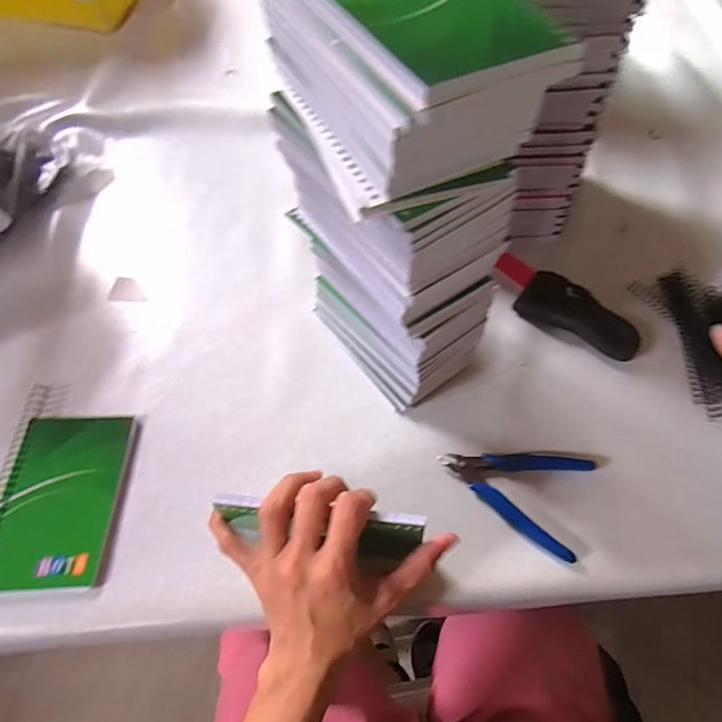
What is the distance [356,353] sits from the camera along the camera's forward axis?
0.429 metres

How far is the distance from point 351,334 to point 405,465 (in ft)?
0.408

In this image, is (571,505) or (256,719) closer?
(256,719)

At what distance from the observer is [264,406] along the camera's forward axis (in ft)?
1.369

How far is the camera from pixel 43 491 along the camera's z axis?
381 millimetres

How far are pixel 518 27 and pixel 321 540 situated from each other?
0.272m

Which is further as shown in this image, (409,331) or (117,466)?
(117,466)

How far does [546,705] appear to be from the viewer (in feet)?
1.252

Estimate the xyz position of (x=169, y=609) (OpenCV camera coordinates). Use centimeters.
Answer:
(-13.1, 17.5, 33.9)

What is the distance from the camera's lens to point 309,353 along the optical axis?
0.442 meters

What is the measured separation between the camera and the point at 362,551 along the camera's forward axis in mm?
324

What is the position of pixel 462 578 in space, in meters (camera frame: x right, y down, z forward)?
(0.075, 0.161, 0.329)

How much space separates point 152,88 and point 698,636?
1.356 m

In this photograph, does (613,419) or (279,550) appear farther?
(613,419)

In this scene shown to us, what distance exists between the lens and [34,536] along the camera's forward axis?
1.196 feet

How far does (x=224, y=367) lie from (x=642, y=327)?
39.4cm

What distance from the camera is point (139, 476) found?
1.277 feet

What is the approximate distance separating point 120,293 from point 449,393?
325 millimetres

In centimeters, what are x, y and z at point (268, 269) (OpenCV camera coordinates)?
(-8.8, -8.8, 49.8)

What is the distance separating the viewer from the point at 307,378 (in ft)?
1.407

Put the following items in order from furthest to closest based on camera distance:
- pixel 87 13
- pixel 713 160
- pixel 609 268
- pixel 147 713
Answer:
pixel 147 713 > pixel 87 13 > pixel 713 160 > pixel 609 268

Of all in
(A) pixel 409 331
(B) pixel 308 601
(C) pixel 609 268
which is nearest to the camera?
(B) pixel 308 601

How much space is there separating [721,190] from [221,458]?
0.626 m
